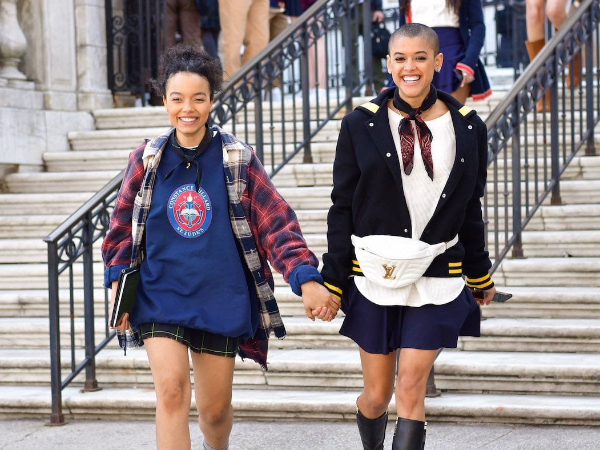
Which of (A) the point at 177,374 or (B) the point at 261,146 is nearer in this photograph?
(A) the point at 177,374

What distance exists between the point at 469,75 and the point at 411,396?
3.28 m

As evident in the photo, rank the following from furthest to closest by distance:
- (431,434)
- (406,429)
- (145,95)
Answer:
1. (145,95)
2. (431,434)
3. (406,429)

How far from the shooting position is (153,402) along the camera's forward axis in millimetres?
5741

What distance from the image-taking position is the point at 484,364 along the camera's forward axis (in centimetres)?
553

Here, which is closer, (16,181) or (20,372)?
(20,372)

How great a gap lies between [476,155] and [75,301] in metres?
4.22

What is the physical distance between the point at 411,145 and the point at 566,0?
17.1 ft

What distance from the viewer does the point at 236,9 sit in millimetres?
9941

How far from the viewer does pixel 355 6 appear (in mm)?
9219

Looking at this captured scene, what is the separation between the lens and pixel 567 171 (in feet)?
25.3

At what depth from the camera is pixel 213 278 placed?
12.7ft

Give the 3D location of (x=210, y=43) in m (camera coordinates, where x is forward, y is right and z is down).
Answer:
(10.74, -0.95, -1.91)

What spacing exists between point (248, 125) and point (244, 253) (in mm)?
5302

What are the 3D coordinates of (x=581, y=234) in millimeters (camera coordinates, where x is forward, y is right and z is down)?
(6747, 1878, 67)

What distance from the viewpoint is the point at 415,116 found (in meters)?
3.80

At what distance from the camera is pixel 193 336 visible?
392 cm

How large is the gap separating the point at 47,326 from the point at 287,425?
217 cm

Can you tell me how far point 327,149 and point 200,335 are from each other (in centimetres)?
464

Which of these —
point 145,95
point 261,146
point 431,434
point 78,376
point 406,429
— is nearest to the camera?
point 406,429

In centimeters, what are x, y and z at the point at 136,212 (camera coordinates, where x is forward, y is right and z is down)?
(391, -63, -5)

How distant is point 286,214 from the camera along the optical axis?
157 inches

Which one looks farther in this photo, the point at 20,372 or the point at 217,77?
the point at 20,372
